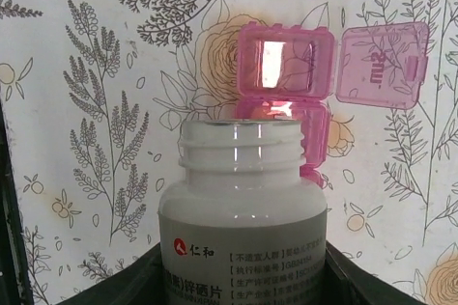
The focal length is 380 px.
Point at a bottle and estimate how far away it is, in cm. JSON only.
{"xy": [243, 221], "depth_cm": 9.2}
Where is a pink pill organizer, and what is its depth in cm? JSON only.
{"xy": [286, 64], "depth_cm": 16.1}
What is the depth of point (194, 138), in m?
0.098
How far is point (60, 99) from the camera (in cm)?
16.9
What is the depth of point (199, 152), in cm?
9.8
